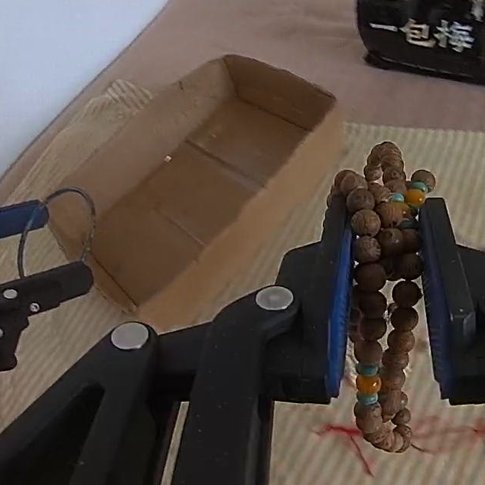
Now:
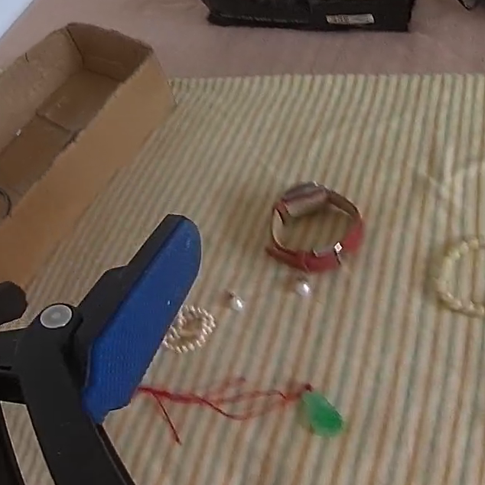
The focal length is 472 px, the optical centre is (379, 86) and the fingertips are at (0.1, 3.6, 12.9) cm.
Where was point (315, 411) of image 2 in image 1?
out of view
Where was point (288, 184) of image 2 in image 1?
[473, 240]
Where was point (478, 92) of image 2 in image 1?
out of view
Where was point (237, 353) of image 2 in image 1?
[431, 394]
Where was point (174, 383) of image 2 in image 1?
[367, 421]
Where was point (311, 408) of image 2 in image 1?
out of view
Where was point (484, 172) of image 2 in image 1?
out of view
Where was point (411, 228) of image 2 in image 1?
out of view
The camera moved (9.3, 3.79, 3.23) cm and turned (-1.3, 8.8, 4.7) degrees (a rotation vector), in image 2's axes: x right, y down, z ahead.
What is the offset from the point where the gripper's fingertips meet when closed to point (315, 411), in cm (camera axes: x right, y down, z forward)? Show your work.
Same point in image 1: out of view, so can't triangulate
Estimated depth ≈ 20.8 cm
Right of the camera ≈ -3.4 cm
Down from the camera ≈ 17.5 cm
Offset = (right, down, depth) - fingertips = (-3.4, 17.5, 20.8) - (0.1, 3.6, 12.9) = (-3.5, 13.9, 7.9) cm
Between the fingers? no
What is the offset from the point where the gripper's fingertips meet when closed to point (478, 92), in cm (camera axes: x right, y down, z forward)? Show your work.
Same point in image 1: out of view, so can't triangulate
Estimated depth ≈ 38.4 cm
Right of the camera ≈ 8.2 cm
Down from the camera ≈ 0.6 cm
Offset = (right, down, depth) - fingertips = (8.2, 0.6, 38.4) - (0.1, 3.6, 12.9) = (8.1, -3.0, 25.5) cm
Between the fingers? no
